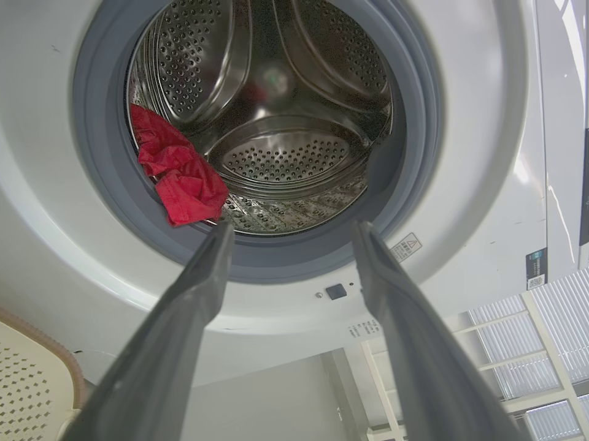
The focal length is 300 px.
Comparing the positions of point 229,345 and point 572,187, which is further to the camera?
point 229,345

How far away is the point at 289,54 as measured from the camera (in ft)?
1.897

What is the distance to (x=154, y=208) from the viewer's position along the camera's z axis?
36.4 cm

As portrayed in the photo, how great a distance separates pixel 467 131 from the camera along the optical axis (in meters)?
0.279

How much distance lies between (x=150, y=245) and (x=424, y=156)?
0.318m

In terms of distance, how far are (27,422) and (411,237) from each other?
535 mm

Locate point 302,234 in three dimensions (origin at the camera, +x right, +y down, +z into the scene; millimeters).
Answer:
(11, 19, 418)

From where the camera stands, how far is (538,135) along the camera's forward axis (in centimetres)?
26.6

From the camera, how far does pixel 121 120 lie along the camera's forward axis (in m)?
0.350

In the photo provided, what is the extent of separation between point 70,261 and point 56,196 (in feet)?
0.257

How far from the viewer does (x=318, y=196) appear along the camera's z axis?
0.705 m

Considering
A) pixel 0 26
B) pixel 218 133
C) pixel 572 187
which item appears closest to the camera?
pixel 0 26

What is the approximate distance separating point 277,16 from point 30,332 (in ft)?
2.000

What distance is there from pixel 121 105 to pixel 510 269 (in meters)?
0.495

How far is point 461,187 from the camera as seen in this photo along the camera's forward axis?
31.2 cm

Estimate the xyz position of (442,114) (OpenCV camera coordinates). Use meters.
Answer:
(0.136, -0.098, 0.272)

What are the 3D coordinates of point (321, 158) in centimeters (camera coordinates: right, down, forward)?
(6.4, -14.6, 71.3)

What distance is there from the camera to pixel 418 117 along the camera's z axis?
26.9 cm

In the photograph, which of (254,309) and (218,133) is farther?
(218,133)

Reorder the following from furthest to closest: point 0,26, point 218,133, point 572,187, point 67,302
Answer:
point 218,133, point 67,302, point 572,187, point 0,26

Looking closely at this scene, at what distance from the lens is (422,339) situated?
6.5 centimetres

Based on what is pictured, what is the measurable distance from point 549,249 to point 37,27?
55.3 cm

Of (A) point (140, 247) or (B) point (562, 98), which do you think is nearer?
(B) point (562, 98)
